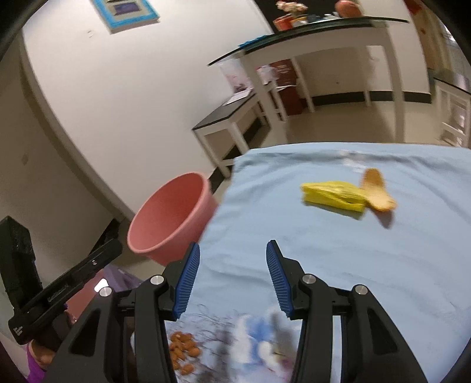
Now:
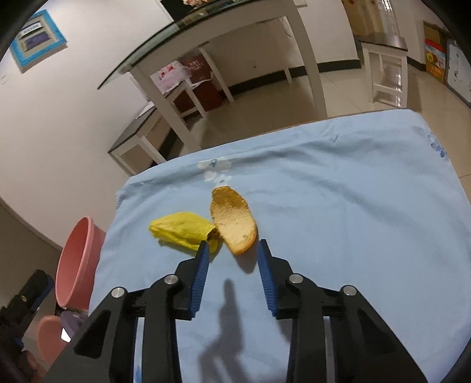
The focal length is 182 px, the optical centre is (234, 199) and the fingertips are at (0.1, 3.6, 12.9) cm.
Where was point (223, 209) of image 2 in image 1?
[369, 184]
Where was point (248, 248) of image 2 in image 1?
[390, 211]
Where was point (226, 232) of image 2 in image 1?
[372, 200]
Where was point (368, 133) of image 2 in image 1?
[447, 159]
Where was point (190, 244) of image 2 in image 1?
[348, 203]
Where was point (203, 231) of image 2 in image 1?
[361, 195]
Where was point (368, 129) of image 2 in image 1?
[447, 156]
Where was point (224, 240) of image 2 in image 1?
[371, 205]
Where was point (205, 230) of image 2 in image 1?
[361, 194]
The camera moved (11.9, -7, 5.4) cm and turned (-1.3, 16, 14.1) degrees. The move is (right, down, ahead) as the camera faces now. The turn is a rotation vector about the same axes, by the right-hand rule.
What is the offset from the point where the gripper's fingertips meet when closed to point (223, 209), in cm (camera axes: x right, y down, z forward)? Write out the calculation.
Match in image 1: (369, 184)
Lens distortion: too large to triangulate
Estimated depth ≈ 16.7 cm
Right of the camera = (x − centre x) × depth ÷ focal length = (223 − 234) × 16.7 ÷ 182 = -1.0 cm
Down from the camera = (y − centre y) × depth ÷ focal length = (209 − 199) × 16.7 ÷ 182 = 0.9 cm
Offset = (right, down, depth) − fingertips = (-1.0, 0.9, 16.7) − (0.1, 3.6, 12.9) = (-1.1, -2.7, 3.8) cm
Between the fingers? no
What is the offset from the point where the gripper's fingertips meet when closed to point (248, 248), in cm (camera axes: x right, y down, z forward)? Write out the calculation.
Match in image 1: (390, 211)
Lens distortion: too large to triangulate
Estimated depth ≈ 14.4 cm
Right of the camera = (x − centre x) × depth ÷ focal length = (248 − 234) × 14.4 ÷ 182 = 1.1 cm
Down from the camera = (y − centre y) × depth ÷ focal length = (248 − 199) × 14.4 ÷ 182 = 3.9 cm
Offset = (right, down, depth) − fingertips = (1.1, 3.9, 14.4) − (0.1, 3.6, 12.9) = (1.0, 0.3, 1.5) cm
Between the fingers? maybe
